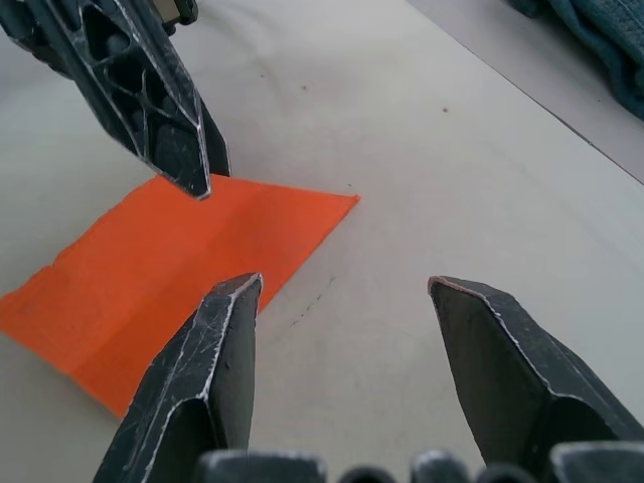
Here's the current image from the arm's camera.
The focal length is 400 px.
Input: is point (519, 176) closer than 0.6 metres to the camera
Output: Yes.
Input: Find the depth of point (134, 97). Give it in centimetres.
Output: Maybe 10.9 centimetres.
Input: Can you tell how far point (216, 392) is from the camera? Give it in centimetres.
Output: Roughly 6.2 centimetres.
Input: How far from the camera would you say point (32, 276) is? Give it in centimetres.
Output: Looks like 16.6 centimetres.
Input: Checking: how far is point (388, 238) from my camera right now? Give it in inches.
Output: Estimated at 7.9 inches.
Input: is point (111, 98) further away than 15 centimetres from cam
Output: No.
